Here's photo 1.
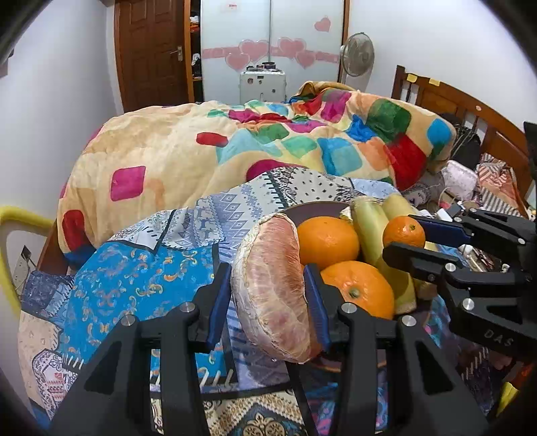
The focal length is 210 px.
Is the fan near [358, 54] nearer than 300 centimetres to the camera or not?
yes
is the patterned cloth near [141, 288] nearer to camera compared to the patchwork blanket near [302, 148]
yes
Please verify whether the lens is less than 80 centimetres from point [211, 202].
yes
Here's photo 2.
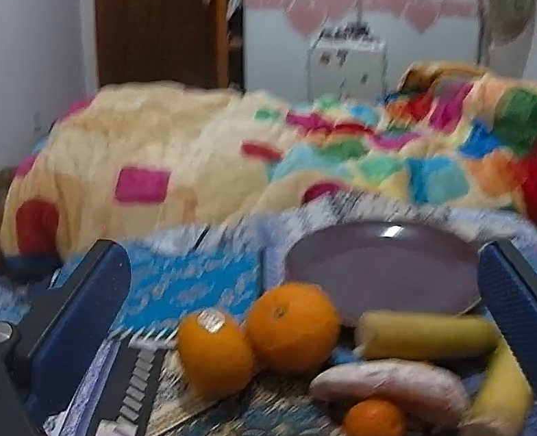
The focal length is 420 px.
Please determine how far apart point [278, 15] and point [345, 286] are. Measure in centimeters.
194.8 centimetres
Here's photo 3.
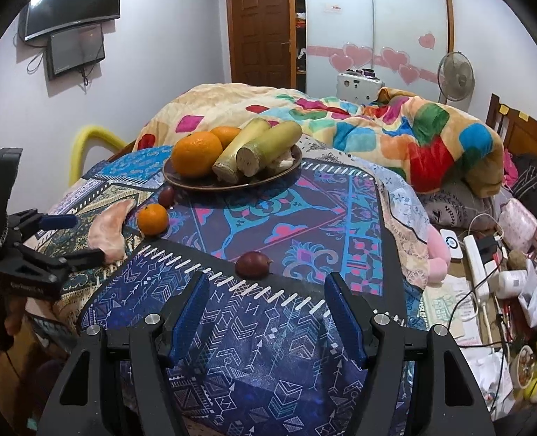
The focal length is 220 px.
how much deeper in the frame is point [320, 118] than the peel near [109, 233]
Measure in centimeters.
42.0 centimetres
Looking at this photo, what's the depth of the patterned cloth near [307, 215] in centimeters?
21.5 centimetres
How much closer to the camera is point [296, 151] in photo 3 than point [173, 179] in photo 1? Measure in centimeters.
9.0 centimetres
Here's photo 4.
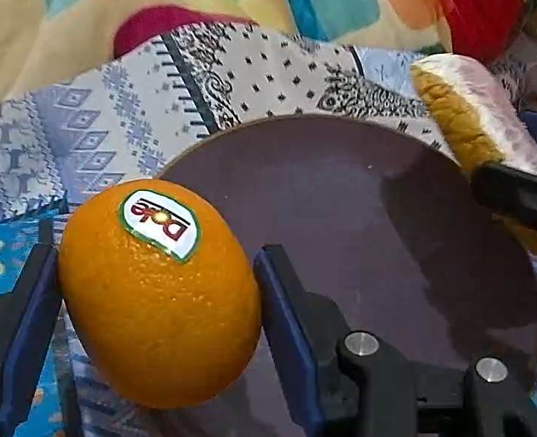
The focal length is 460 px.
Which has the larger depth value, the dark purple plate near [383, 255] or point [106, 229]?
the dark purple plate near [383, 255]
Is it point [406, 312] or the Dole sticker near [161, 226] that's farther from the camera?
point [406, 312]
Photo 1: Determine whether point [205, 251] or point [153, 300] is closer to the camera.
point [153, 300]
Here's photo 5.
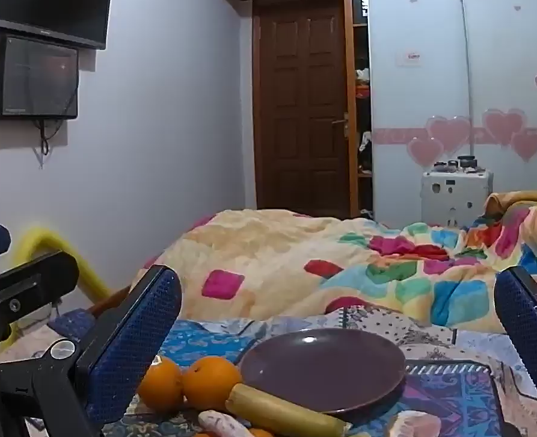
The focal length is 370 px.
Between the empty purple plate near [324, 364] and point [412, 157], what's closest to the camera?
the empty purple plate near [324, 364]
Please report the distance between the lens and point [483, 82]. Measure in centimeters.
182.1 centimetres
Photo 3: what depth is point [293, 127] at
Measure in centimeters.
26.2 centimetres
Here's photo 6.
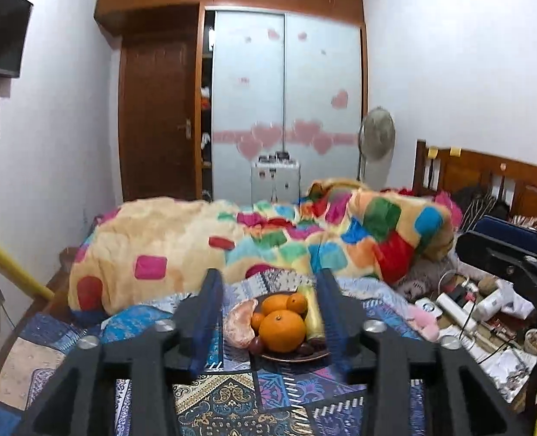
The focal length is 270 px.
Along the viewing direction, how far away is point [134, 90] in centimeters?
229.8 centimetres
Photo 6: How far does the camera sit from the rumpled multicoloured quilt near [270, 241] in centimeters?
87.5 centimetres
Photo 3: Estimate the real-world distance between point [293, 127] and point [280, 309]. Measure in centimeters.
21.9 centimetres
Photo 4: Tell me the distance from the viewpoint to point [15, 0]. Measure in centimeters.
32.5 centimetres
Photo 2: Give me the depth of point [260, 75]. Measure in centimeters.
211.6 centimetres
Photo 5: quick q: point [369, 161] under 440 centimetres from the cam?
yes
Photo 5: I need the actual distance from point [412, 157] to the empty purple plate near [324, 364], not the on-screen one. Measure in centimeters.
190.6 centimetres
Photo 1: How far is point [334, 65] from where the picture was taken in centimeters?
162.2 centimetres
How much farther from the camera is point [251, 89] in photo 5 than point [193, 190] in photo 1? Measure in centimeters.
259.5 centimetres
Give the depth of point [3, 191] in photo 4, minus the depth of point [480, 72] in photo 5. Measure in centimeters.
-153.1 centimetres
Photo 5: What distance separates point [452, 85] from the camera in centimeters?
190.5 centimetres
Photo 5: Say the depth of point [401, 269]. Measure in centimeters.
83.7 centimetres
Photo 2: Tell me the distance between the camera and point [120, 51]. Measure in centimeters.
255.3 centimetres
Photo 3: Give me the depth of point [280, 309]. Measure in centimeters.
13.8 centimetres
